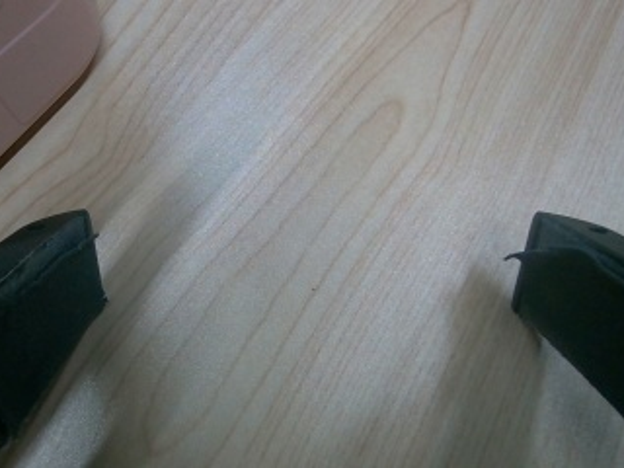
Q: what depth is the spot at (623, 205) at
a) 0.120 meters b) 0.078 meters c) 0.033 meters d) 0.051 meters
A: a
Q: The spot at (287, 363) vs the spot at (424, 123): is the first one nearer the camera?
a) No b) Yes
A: b
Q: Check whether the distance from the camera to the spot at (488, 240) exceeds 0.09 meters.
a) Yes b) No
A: a
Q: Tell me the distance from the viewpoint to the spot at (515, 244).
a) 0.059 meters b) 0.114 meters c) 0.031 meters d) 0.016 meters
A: b
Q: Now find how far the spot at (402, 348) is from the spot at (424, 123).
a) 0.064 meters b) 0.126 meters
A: a
